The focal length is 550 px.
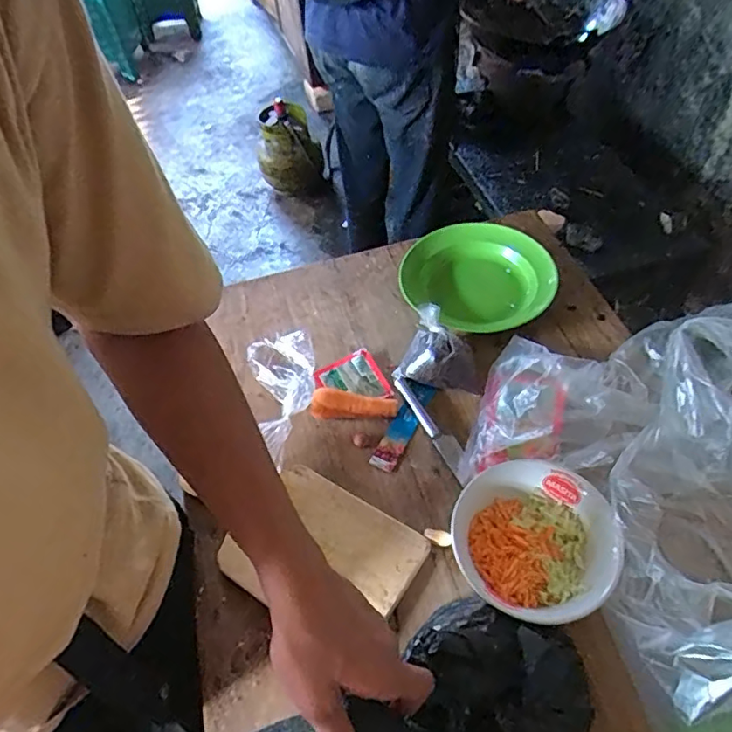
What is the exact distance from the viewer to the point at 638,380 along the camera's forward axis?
0.607m

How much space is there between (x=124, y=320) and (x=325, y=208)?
6.024ft

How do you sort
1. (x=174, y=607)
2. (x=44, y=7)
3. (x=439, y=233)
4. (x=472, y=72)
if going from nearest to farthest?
1. (x=44, y=7)
2. (x=174, y=607)
3. (x=439, y=233)
4. (x=472, y=72)

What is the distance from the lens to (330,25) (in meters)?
1.143

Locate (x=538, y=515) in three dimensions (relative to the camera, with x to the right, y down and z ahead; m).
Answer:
(0.177, 0.154, 0.554)

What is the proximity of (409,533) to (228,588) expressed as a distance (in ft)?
0.628

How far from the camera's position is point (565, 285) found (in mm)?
769

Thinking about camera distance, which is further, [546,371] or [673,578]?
[546,371]

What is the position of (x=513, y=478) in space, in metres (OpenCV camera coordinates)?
(0.155, 0.118, 0.571)

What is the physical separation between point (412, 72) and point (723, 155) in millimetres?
877

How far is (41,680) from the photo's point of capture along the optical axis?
13.66 inches

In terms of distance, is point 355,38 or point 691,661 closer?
point 691,661

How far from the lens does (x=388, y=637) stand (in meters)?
0.389

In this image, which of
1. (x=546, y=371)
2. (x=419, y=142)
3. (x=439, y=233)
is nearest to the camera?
(x=546, y=371)

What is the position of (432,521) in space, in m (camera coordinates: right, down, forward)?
(0.073, 0.169, 0.589)

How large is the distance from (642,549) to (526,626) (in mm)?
129

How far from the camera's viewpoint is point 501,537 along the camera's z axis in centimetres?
53.3

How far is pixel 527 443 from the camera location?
1.917ft

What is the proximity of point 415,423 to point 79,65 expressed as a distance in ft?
1.638

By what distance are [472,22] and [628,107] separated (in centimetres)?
56.3

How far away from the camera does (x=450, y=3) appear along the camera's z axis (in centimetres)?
111.6

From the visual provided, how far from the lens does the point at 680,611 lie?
43.1 cm

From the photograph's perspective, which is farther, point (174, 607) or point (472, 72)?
point (472, 72)
